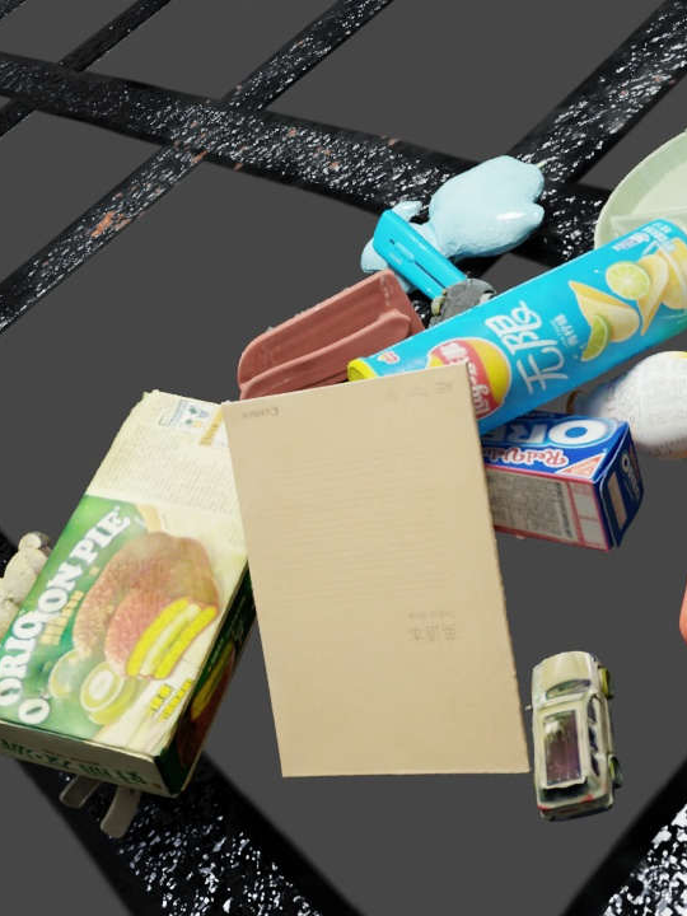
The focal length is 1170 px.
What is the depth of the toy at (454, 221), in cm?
92.0
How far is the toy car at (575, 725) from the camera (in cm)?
58.0
